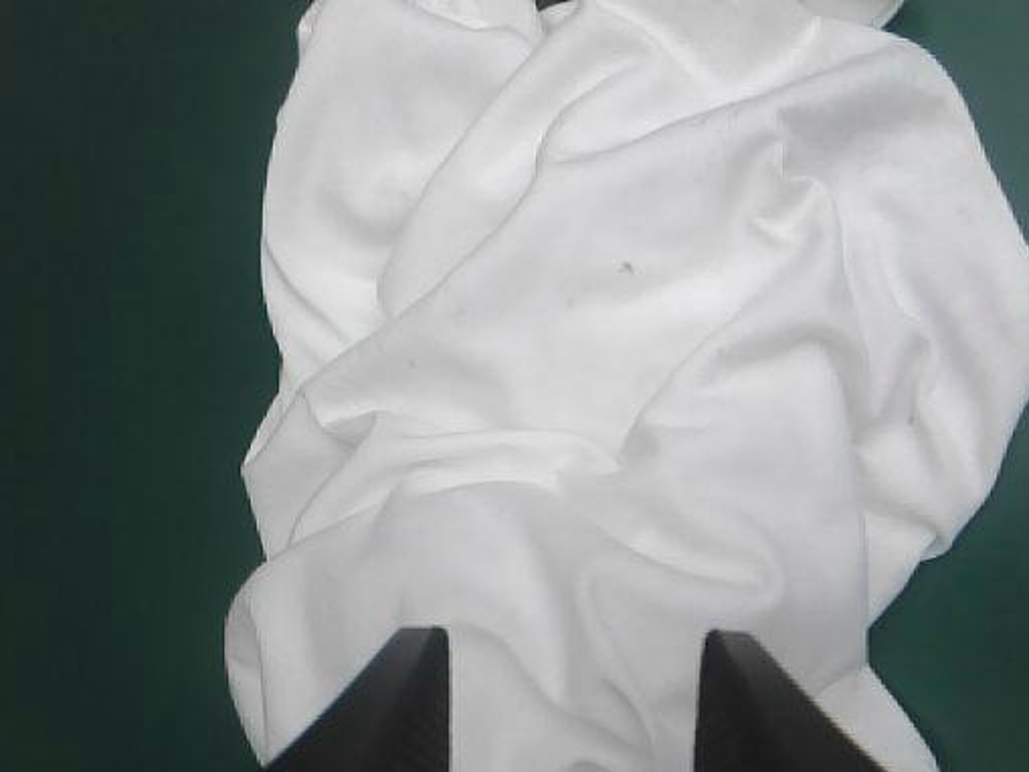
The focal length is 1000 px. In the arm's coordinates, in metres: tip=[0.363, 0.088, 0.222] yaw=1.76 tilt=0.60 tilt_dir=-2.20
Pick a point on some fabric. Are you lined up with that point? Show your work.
Fabric: at (656, 302)
Spot straight below the gripper: (775, 613)
Offset right in the picture ≈ -0.034 m
Offset up in the picture ≈ 0.075 m
Picture right, in the arm's axes = (cos(yaw), sin(yaw)) = (cos(1.76), sin(1.76)) = (-0.188, 0.982)
Picture up, in the arm's axes = (-sin(yaw), cos(yaw)) = (-0.982, -0.188)
Move = offset right × picture right + offset up × picture up = -0.034 × (-0.188, 0.982) + 0.075 × (-0.982, -0.188) = (-0.067, -0.047) m
Goal = tip + move = (0.363, 0.088) + (-0.067, -0.047) = (0.296, 0.041) m
Length of the move = √((-0.067)² + (-0.047)²) = 0.082 m
Lined up (within 0.02 m)? 0.082 ≥ 0.02, so no
